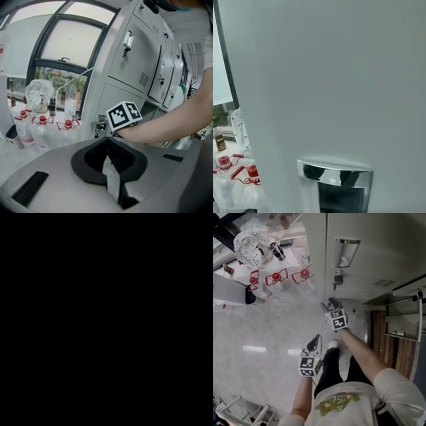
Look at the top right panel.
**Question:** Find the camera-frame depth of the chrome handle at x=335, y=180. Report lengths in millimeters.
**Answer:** 77 mm from the camera.

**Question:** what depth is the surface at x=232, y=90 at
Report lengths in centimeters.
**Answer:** Maybe 111.1 cm.

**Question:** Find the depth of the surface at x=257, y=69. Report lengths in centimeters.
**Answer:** Close to 8.4 cm.

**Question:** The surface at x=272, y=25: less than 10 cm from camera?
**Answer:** yes

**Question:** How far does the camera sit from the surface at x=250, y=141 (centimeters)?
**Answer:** Its depth is about 9.9 cm.

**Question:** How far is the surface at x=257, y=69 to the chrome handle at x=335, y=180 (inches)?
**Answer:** They're about 3.1 in apart.

